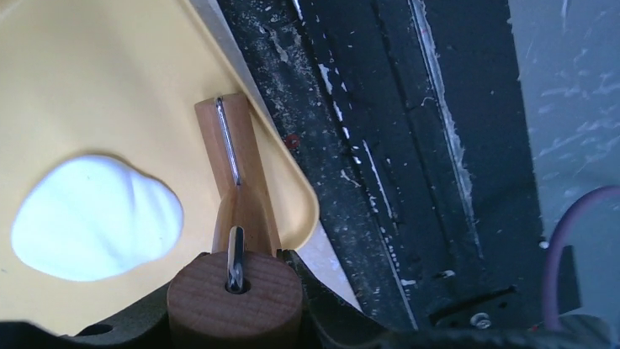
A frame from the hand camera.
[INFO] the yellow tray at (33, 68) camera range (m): 0.208
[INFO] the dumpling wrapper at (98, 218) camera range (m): 0.241
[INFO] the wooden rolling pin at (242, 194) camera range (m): 0.188
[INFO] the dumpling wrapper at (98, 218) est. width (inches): 3.7
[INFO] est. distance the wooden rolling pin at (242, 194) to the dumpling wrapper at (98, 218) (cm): 11.5
